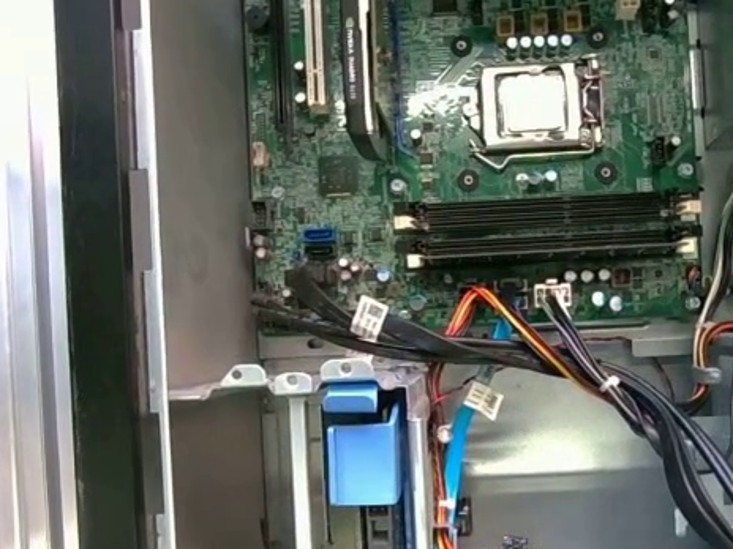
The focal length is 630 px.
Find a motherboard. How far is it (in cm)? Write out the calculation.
Pixel: (473, 114)
Endpoints: (251, 140), (692, 132)
Apparent span = √((692 - 251)² + (140 - 132)²) = 441 px
True span ≈ 24.3 cm
Depth = focal length · true span / apparent span = 630 · 24.3 / 441 = 34.7 cm
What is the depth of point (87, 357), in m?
0.188
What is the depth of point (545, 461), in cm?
35.9
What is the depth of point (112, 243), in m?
0.188
